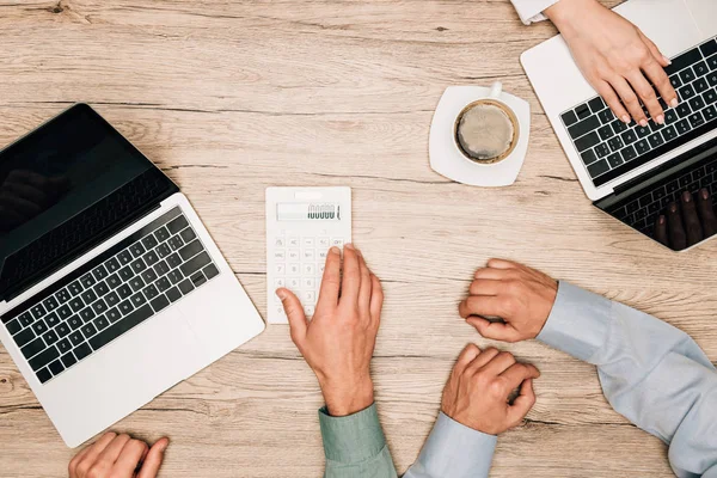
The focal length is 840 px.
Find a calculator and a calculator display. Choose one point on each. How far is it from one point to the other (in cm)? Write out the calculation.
Calculator: pixel (302, 241), depth ~ 108.9 cm
Calculator display: pixel (307, 212), depth ~ 108.7 cm
Offset in the image plane ~ 3.9 cm
Depth offset = 108.9 - 108.7 = 0.2 cm
Total distance = sqrt(offset in the image plane**2 + depth offset**2) = sqrt(3.9**2 + 0.2**2) = 3.9 cm
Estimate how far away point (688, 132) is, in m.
1.063
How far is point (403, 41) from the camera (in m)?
1.095
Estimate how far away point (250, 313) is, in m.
1.090
